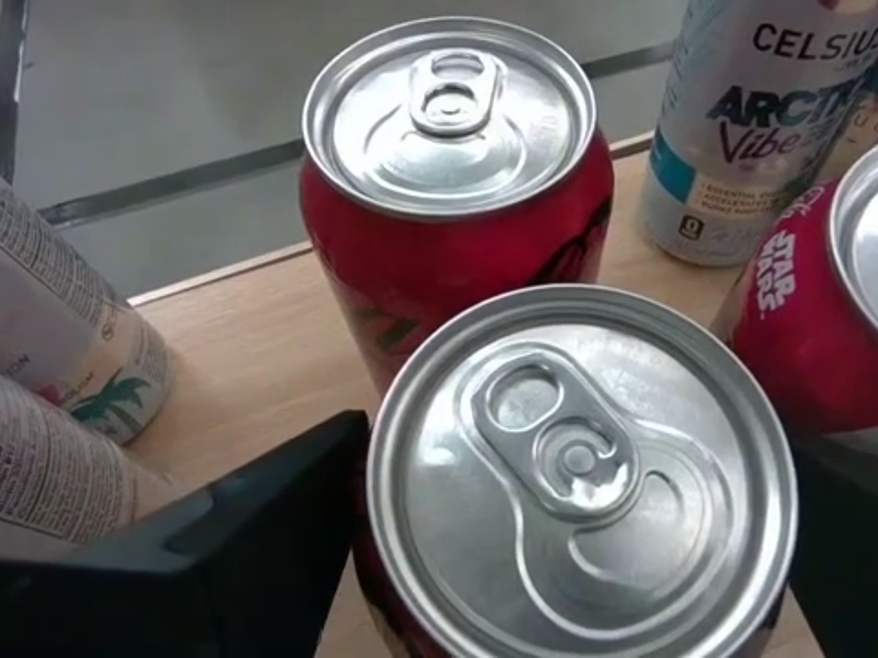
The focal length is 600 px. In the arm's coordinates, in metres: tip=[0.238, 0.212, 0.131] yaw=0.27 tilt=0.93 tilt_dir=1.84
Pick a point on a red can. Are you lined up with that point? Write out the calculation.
Red can: at (580, 456)
Going straight down, the gripper lands at: (557, 437)
Gap right in the image ≈ 0.000 m
Gap up in the image ≈ -0.016 m
Image right, in the arm's axes = (cos(yaw), sin(yaw)) = (cos(0.27), sin(0.27)) = (0.964, 0.267)
Image up, in the arm's axes = (-sin(yaw), cos(yaw)) = (-0.267, 0.964)
Move = gap right × image right + gap up × image up = 0.000 × (0.964, 0.267) + (-0.016) × (-0.267, 0.964) = (0.004, -0.015) m
Target = tip + move = (0.238, 0.212) + (0.004, -0.015) = (0.242, 0.197) m
Distance to move = √(0.004² + (-0.015)²) = 0.016 m
Lined up (within 0.02 m)? 0.016 < 0.02, so yes
